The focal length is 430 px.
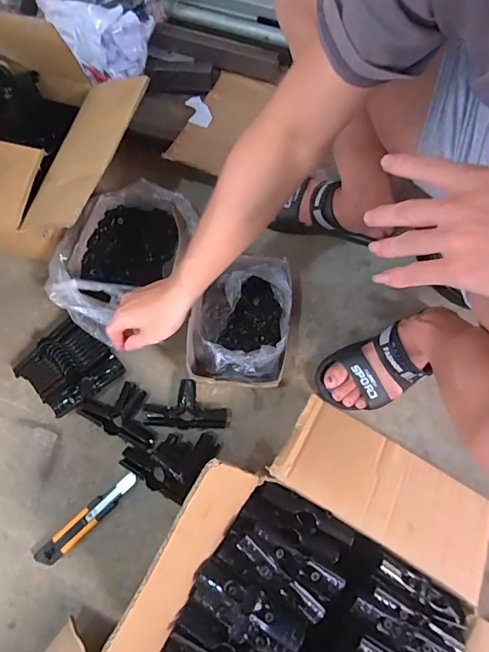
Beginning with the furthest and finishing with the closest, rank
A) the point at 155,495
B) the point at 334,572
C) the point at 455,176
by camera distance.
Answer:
the point at 155,495 > the point at 334,572 > the point at 455,176

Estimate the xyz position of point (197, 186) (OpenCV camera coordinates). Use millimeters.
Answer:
(-90, -268, 825)

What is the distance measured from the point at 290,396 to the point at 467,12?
1.850 ft

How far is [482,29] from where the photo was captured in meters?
0.274

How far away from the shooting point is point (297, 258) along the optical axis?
777 millimetres

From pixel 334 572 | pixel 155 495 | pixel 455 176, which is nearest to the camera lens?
pixel 455 176

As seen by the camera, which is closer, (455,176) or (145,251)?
(455,176)

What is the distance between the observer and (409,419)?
0.716m

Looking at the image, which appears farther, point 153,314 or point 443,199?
point 153,314

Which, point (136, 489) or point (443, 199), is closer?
point (443, 199)

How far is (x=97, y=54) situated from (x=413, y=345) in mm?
721

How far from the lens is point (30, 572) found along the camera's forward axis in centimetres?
66.4

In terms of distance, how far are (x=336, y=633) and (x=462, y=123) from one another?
2.005 feet

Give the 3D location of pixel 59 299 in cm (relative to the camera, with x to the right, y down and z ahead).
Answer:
(-28.2, -4.0, 65.5)

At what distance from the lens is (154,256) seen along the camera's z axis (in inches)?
29.39

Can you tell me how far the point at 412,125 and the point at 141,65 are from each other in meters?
0.507

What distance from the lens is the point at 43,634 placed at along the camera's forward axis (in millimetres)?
646

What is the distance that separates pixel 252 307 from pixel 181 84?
47.5 cm

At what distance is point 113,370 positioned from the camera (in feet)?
2.321

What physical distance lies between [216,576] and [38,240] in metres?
0.568

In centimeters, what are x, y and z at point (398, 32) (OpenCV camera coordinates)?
(10.9, -20.8, 30.4)

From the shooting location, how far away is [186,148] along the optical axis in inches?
29.33

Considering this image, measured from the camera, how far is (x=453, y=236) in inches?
10.91
